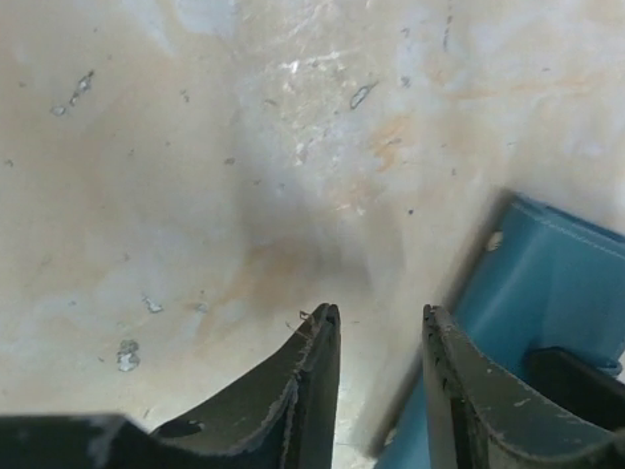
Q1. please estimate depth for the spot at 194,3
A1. 12.1 cm

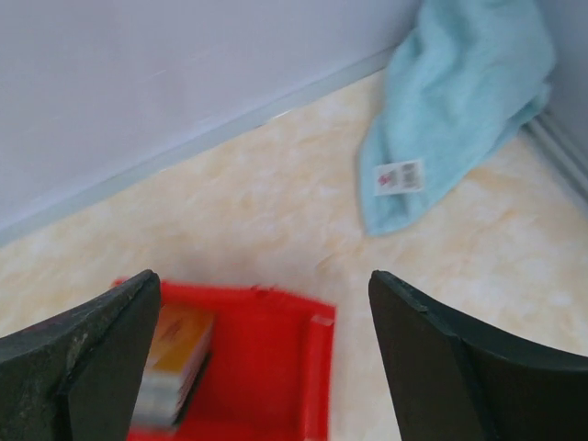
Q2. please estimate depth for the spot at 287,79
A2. 43.8 cm

